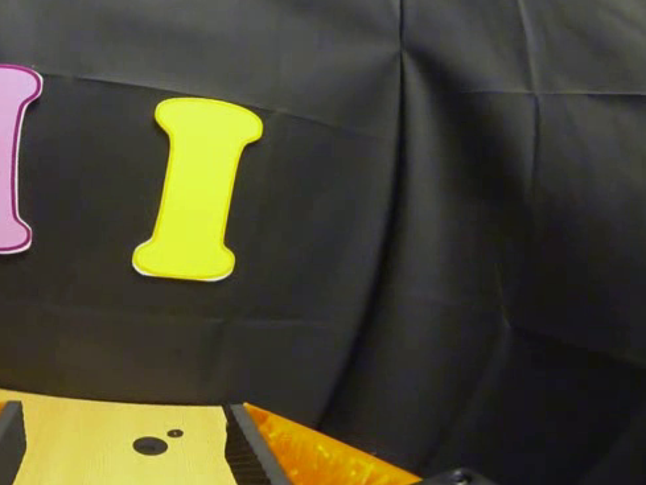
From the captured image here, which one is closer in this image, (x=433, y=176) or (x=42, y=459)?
(x=42, y=459)

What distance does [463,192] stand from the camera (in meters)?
0.690

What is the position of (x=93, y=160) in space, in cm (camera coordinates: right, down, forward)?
(-30.1, -12.7, 49.2)

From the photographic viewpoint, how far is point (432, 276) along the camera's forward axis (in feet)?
2.359

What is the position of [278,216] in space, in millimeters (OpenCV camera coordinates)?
(-70, -46, 655)

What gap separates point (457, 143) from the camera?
689mm

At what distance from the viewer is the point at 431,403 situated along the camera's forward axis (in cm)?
69.7

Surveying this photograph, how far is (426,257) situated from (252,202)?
0.322 metres

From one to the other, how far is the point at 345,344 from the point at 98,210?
527 mm

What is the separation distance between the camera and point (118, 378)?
608 millimetres

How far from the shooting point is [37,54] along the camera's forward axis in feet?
1.365

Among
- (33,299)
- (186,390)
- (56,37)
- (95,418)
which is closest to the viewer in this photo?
(56,37)

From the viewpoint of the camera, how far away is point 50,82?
0.435 meters

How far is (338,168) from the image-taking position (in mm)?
692

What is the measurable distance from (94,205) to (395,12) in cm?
68.3

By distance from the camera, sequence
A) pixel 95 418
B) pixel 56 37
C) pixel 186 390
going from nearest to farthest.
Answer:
pixel 56 37 → pixel 95 418 → pixel 186 390

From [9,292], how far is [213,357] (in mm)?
353

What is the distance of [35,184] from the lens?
45.7 centimetres

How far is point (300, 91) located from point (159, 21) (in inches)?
9.67

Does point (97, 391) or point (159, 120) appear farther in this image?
point (97, 391)

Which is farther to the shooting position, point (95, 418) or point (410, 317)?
point (410, 317)

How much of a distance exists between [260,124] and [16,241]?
1.336 ft

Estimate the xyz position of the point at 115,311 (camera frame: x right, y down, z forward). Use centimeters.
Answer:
(-30.1, 12.1, 56.6)
